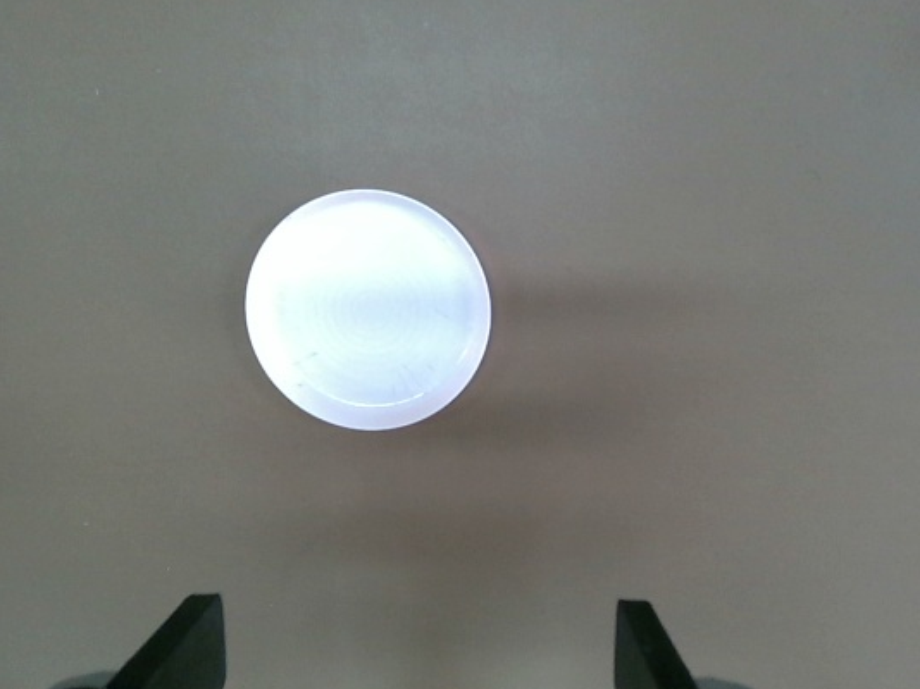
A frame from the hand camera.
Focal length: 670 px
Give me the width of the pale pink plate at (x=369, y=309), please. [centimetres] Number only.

18.7

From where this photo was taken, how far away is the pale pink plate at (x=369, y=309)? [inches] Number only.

20.5

